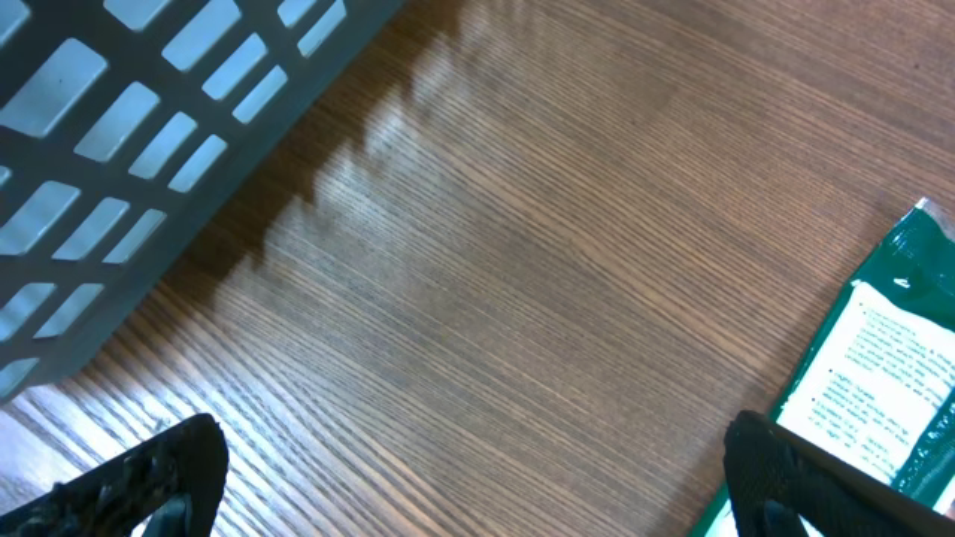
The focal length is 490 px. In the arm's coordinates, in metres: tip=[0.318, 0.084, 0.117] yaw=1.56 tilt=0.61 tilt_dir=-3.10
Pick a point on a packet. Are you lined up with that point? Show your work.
Packet: pixel (867, 402)
Spot straight below the gripper: (487, 386)
Gap right in the picture ≈ 0.161 m
Gap up in the picture ≈ -0.004 m
Picture right, in the arm's axes = (cos(yaw), sin(yaw)) = (cos(1.56), sin(1.56)) = (0.011, 1.000)
Picture up, in the arm's axes = (-sin(yaw), cos(yaw)) = (-1.000, 0.011)
Move = gap right * picture right + gap up * picture up = 0.161 * (0.011, 1.000) + (-0.004) * (-1.000, 0.011) = (0.006, 0.161) m
Target = tip + move = (0.318, 0.084) + (0.006, 0.161) = (0.324, 0.245) m
Length of the move = sqrt(0.006^2 + 0.161^2) = 0.161 m
Lined up (within 0.02 m)? 0.161 >= 0.02, so no
